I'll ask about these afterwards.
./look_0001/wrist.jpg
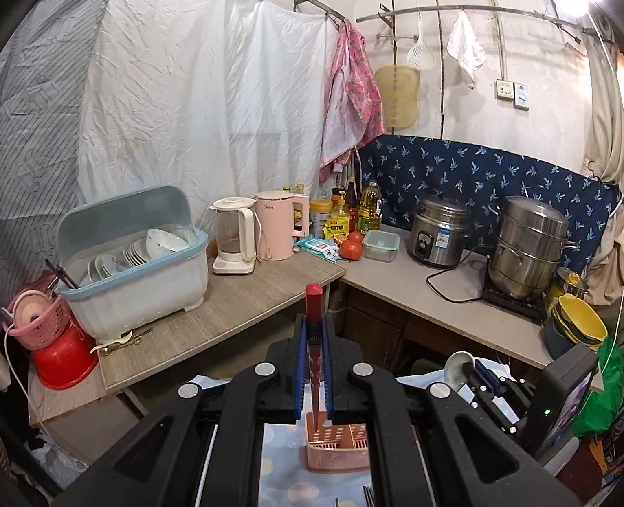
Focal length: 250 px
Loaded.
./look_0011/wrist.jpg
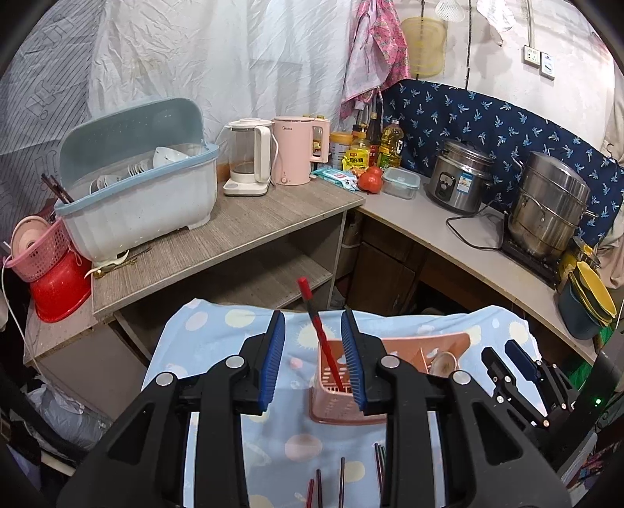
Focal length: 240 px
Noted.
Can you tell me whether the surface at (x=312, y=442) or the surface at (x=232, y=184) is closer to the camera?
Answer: The nearer one is the surface at (x=312, y=442).
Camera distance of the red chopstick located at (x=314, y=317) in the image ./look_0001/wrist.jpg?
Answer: Close to 11.8 cm.
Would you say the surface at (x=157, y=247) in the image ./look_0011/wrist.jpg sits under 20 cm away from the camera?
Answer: No.
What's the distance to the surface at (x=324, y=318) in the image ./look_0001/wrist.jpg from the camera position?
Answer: It's roughly 11.8 cm from the lens.
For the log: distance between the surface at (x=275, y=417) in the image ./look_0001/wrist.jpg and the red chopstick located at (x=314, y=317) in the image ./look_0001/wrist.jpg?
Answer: Around 5.7 cm.
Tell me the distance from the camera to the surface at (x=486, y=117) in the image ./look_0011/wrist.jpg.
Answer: It's 73.3 cm away.
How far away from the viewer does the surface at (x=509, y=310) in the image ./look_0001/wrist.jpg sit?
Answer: Depth: 66.1 cm.
